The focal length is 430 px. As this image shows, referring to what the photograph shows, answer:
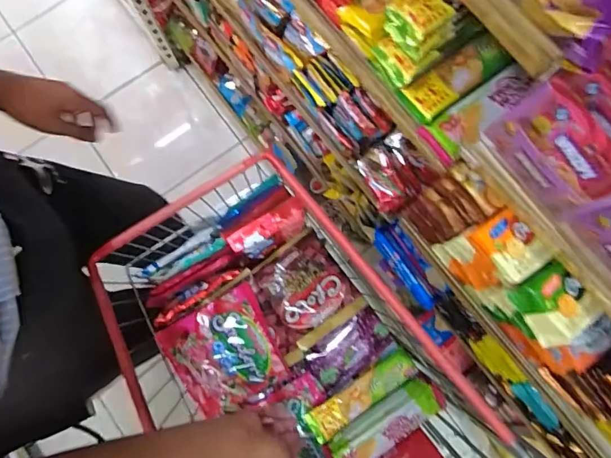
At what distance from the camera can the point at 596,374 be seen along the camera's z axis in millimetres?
511

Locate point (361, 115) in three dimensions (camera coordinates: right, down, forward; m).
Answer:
(0.091, -0.183, 0.695)

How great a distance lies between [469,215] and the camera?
493 mm

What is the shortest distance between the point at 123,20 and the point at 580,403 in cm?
184.8

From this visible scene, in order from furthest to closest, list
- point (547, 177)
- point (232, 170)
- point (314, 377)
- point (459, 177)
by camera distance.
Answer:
point (314, 377) → point (232, 170) → point (459, 177) → point (547, 177)

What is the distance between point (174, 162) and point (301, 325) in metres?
1.00

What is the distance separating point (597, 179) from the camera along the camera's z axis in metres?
0.36

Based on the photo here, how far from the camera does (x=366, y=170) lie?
2.378 feet

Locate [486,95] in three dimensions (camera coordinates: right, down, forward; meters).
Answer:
(0.207, -0.152, 0.490)

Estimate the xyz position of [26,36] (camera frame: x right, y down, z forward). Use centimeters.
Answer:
(-107.3, -74.0, 168.1)

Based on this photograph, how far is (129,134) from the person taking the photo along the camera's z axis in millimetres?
1573

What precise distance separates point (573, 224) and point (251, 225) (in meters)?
0.45

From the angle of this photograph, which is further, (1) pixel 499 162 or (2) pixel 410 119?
(2) pixel 410 119

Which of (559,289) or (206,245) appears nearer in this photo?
(559,289)

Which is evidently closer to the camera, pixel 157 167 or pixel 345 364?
pixel 345 364

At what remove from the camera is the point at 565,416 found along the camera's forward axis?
0.65 metres

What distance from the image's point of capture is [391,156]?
2.416ft

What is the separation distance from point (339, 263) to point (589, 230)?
1.443 ft

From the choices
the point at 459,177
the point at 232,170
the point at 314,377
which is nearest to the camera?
the point at 459,177

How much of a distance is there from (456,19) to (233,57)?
0.71 metres

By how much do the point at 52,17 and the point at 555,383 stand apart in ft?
6.54

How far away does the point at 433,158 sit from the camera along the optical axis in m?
0.50

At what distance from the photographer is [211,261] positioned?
770 millimetres
